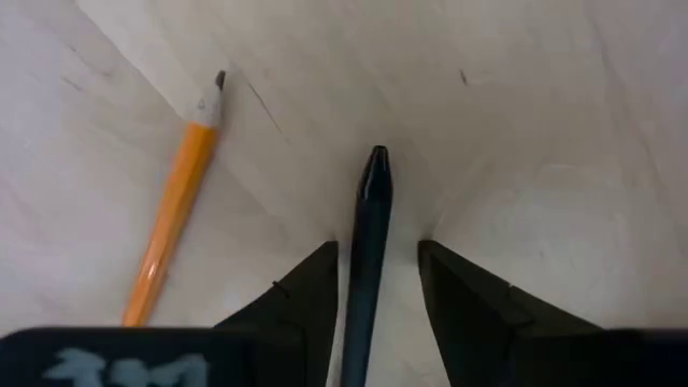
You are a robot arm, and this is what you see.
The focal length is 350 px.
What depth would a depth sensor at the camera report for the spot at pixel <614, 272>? 10.4 centimetres
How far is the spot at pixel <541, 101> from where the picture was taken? 8.3 centimetres
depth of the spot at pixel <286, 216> 10.5 centimetres
